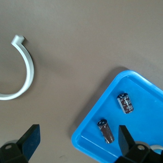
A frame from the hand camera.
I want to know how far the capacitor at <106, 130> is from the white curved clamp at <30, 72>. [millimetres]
248
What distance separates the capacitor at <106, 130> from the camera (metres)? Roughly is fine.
0.36
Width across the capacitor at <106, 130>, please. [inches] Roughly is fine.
1
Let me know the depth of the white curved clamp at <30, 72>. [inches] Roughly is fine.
13
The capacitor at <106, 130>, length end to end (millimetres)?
68
